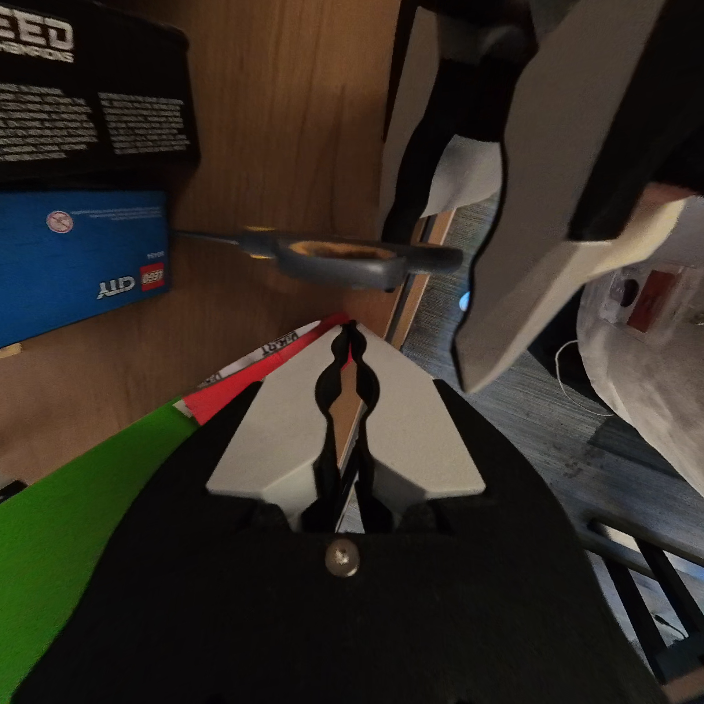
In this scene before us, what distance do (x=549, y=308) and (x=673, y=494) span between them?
1999 millimetres

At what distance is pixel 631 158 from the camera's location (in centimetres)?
5.1

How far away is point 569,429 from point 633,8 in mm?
1690

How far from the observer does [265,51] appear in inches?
6.14

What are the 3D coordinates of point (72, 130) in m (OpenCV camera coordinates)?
(-0.119, -0.094, 0.125)

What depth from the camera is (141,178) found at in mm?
201

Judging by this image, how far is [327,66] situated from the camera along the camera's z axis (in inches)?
5.92

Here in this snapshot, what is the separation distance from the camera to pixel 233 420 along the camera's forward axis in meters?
0.082

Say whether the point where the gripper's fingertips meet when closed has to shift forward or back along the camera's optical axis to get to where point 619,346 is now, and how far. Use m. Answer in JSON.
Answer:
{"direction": "forward", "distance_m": 0.145}

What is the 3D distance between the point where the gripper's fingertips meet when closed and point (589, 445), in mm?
1705

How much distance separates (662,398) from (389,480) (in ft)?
1.023

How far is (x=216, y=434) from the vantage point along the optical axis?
0.078 metres

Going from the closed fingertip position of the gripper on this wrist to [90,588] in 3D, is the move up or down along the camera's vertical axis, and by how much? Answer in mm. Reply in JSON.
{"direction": "down", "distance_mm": 55}

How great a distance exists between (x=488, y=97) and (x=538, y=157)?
6.0cm

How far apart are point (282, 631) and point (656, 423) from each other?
1.431 feet

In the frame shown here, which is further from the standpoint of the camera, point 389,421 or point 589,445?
point 589,445

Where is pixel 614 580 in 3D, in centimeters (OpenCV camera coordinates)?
(132.5, 115.1, 149.0)

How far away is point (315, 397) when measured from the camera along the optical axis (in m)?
0.090

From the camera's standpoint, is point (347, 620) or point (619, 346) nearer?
point (347, 620)

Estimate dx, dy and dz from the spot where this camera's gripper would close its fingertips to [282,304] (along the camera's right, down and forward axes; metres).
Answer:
(-0.049, -0.020, 0.059)

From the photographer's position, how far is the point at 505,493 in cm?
6.4

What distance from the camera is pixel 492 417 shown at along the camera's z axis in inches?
57.78

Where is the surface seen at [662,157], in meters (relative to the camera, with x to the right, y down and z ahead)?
(0.052, -0.033, 0.049)

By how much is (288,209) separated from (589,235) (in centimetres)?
16.6

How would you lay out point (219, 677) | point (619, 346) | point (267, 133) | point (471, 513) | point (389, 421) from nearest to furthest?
point (219, 677), point (471, 513), point (389, 421), point (267, 133), point (619, 346)

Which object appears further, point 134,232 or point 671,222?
point 134,232

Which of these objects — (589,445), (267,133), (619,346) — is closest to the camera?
(267,133)
